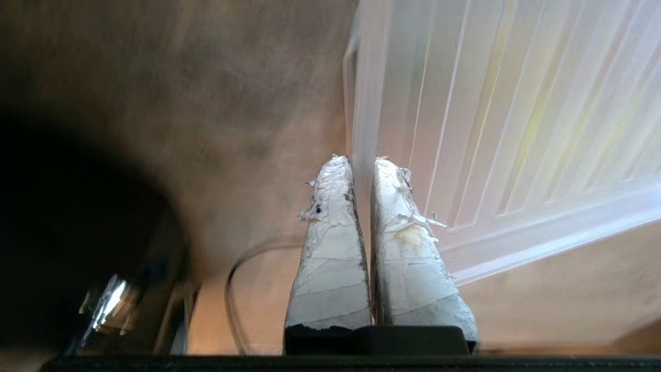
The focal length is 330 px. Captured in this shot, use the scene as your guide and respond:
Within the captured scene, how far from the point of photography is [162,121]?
1.154 feet

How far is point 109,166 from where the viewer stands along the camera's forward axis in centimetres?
39.6

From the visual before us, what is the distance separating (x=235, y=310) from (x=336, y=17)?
765mm

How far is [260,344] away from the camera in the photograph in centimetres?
109.1

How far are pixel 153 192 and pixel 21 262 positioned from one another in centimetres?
17.7

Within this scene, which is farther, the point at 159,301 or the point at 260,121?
the point at 159,301

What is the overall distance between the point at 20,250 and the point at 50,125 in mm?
166

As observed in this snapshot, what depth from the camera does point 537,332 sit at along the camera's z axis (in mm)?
1100

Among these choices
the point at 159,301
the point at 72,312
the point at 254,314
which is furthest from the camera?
the point at 254,314

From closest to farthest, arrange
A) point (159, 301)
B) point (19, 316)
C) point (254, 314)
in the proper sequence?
point (19, 316)
point (159, 301)
point (254, 314)

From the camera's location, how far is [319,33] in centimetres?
27.9

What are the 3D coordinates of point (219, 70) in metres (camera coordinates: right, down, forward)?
(-0.105, -0.109, 0.306)

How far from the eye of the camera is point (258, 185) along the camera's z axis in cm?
44.1

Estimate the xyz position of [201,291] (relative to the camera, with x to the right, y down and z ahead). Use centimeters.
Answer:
(-29.1, 22.6, 73.0)

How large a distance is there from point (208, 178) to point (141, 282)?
159 mm

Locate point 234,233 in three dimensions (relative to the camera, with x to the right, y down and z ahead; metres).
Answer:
(-0.160, 0.073, 0.537)

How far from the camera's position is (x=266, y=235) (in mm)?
544

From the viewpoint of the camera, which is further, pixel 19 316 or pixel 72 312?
pixel 72 312

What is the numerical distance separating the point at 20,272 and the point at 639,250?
0.885 m

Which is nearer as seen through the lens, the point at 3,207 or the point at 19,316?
the point at 19,316

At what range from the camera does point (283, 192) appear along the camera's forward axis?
45.2cm

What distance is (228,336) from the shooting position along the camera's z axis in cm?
102.1

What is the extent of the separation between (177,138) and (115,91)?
0.074 m
